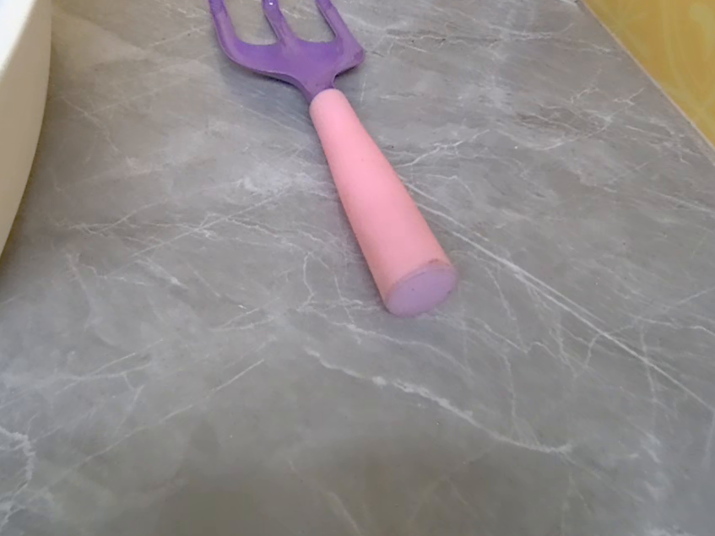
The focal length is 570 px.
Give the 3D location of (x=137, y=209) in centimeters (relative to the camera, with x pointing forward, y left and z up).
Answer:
(21.4, 8.7, 2.2)

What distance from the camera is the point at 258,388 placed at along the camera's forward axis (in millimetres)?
184

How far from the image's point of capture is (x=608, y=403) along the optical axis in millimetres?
211

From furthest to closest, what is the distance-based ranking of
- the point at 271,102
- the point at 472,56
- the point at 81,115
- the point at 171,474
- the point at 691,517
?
the point at 472,56
the point at 271,102
the point at 81,115
the point at 691,517
the point at 171,474

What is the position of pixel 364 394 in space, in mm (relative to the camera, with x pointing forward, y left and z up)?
(192, -1, -38)

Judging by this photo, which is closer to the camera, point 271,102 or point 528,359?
point 528,359

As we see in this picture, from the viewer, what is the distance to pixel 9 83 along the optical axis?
0.445 ft

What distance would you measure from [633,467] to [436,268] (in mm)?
83

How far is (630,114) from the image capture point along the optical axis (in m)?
0.318

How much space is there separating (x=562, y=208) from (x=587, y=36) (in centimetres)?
14.7

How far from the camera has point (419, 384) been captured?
0.199 meters

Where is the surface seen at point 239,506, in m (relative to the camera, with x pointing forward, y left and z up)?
(0.162, 0.035, -0.063)

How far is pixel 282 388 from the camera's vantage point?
0.611ft

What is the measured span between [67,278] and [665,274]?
232 mm

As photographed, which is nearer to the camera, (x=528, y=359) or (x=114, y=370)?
(x=114, y=370)

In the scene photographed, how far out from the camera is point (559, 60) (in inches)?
13.38

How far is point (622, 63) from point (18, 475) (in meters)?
0.350

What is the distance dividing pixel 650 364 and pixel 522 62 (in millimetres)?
174

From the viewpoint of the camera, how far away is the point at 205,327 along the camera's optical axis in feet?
0.628

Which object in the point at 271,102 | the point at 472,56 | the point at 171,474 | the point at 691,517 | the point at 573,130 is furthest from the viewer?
the point at 472,56

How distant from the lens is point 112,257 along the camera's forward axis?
0.199 m

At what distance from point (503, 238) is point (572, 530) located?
104 millimetres
